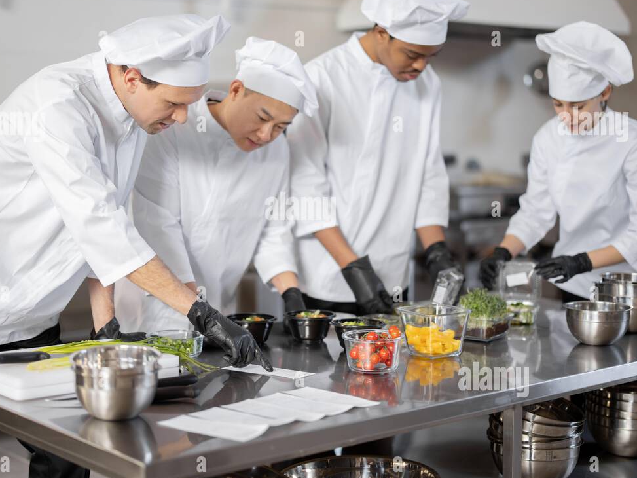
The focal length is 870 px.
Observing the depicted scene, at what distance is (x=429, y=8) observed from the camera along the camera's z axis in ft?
8.84

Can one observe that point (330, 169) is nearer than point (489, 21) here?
Yes

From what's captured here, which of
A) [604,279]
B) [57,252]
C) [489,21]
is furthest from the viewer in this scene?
[489,21]

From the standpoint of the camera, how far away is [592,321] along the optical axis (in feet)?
7.77

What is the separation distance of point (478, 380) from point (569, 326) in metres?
0.57

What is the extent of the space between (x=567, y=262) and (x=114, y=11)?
308 centimetres

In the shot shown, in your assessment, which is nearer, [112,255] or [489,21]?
[112,255]

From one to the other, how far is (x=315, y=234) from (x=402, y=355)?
75cm

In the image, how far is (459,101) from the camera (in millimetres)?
6286

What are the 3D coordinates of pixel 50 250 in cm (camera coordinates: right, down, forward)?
(-64, 3, 205)

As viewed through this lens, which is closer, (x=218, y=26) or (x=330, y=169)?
(x=218, y=26)

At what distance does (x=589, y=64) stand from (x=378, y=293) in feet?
3.28

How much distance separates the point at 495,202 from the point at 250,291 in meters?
1.88

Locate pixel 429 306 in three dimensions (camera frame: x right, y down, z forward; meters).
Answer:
(0.29, 0.18, 2.29)

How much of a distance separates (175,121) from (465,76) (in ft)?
14.9

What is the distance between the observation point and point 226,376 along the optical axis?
1.98 m

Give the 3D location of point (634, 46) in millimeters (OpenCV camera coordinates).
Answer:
(2587, -1576, 7175)

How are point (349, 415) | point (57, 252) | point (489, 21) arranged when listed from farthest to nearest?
point (489, 21) → point (57, 252) → point (349, 415)

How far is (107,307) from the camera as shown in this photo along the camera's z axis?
2.26 metres

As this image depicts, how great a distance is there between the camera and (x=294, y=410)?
167 cm

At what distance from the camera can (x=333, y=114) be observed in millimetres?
2952

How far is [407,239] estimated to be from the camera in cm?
311

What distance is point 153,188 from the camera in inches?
100
